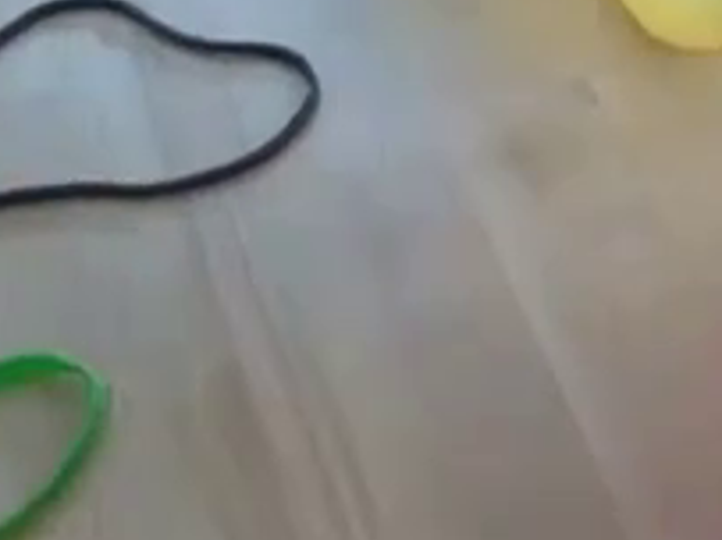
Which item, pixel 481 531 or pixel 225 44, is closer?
pixel 481 531

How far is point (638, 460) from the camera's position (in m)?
0.234

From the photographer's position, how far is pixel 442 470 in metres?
0.240

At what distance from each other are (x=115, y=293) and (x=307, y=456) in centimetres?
6.7

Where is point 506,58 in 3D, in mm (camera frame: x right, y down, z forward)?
(41, -58, 328)

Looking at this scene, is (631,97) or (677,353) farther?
(631,97)

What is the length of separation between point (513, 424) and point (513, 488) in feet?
0.053

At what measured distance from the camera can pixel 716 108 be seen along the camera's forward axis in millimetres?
305

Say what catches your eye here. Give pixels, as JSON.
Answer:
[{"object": "dark band", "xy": [40, 101]}]

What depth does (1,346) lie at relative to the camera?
0.278 metres

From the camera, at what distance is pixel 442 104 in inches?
12.46

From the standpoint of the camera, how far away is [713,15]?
0.312 m

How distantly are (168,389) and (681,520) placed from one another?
0.114 m

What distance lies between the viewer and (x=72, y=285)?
0.946ft

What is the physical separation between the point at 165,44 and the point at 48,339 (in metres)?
0.104

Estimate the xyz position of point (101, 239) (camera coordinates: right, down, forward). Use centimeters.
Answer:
(-5.9, -0.6, 29.7)

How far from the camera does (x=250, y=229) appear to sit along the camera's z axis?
0.964 ft

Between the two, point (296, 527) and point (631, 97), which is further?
point (631, 97)
